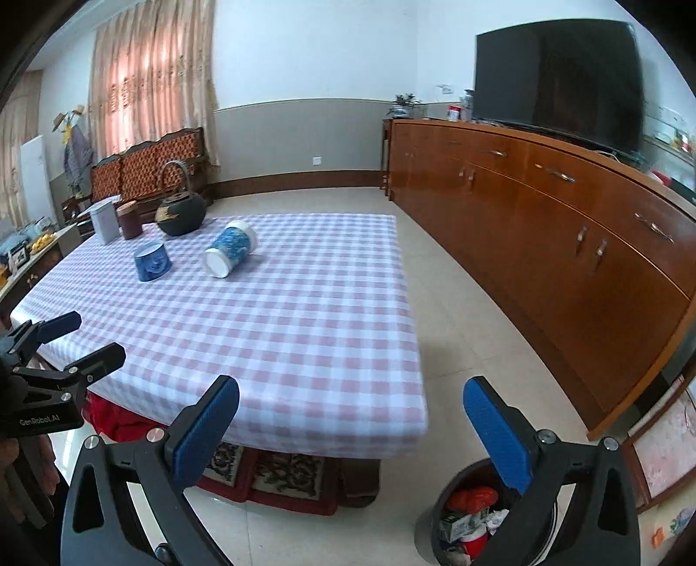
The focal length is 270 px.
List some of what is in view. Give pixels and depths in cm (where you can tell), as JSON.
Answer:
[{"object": "trash bin", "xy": [468, 517]}, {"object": "television", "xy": [560, 78]}, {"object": "wooden sideboard", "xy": [566, 226], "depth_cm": 63.0}]

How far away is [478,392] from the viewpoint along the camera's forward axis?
9.3 centimetres

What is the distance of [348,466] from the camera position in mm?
370

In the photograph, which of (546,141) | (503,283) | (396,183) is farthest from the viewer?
(396,183)

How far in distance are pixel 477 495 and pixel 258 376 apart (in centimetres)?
47.4

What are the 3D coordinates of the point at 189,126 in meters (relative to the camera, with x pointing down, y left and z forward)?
(-1.709, 1.591, 1.859)

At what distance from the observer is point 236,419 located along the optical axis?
219mm

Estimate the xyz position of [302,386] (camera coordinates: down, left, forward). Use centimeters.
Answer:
(8.0, 4.5, 23.7)

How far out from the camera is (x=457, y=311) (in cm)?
104.4

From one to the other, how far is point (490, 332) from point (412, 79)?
8.533 ft

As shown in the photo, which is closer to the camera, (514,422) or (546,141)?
(514,422)

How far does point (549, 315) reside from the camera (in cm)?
75.7

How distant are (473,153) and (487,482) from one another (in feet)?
4.183

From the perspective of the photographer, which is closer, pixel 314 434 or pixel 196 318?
pixel 314 434

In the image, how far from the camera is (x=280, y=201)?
2.241 metres

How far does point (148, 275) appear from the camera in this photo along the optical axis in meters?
0.384

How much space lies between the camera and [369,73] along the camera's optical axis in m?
1.913

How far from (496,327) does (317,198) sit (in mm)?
1904
